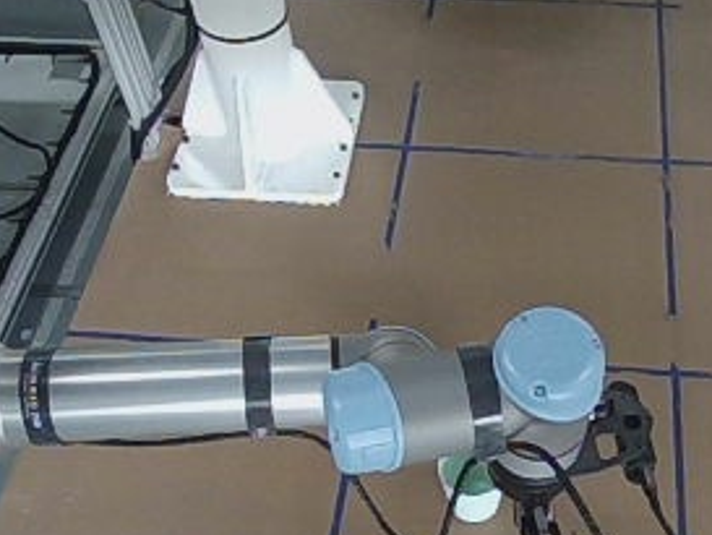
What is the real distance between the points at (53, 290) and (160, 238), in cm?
120.6
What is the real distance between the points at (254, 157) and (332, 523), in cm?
57.4
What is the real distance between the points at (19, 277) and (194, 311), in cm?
124.1
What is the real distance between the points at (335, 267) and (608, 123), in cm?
50.3
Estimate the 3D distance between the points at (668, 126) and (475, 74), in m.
0.331
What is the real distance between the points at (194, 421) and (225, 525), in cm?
39.3
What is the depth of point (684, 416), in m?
1.202
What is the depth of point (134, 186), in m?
1.425
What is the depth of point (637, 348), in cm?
126.1
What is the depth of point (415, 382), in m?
0.650
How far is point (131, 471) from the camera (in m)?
1.153
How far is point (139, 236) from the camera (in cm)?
137.0
